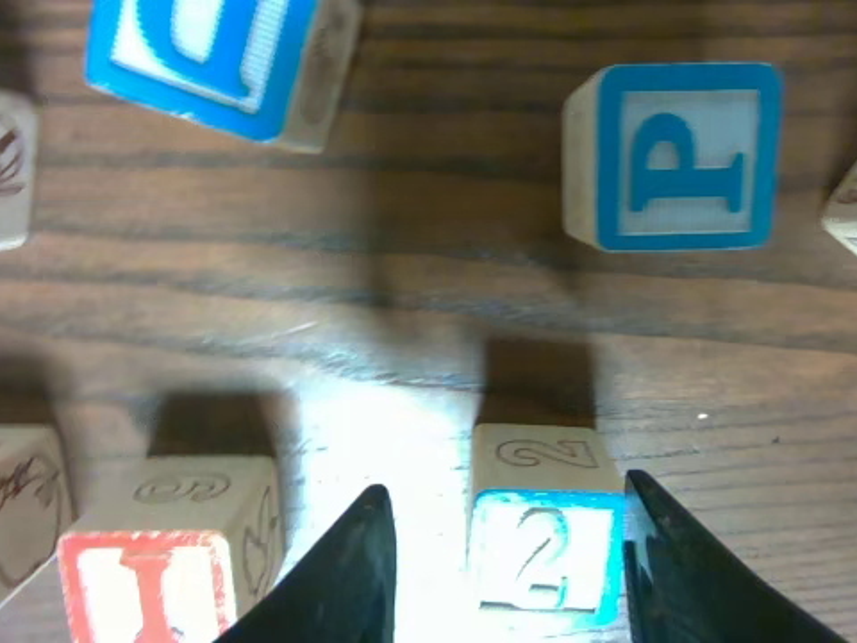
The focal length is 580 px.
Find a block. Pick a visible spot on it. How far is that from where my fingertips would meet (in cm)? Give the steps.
Where the fingertips would meet: at (493, 532), depth ≈ 9.5 cm
Block: at (672, 125), depth ≈ 9.2 cm
Ahead = object depth - fingertip depth = 9.2 - 9.5 = -0.3 cm
Right of the fingertips ≈ 2.9 cm
Down from the fingertips ≈ -6.6 cm
Distance = √(ahead² + right² + down²) = √((-0.3)² + 2.9² + (-6.6)²) = 7.2 cm
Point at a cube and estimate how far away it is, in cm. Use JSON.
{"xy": [172, 552], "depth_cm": 10.4}
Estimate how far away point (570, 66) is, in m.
0.118
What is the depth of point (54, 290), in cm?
12.2
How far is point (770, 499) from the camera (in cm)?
14.3
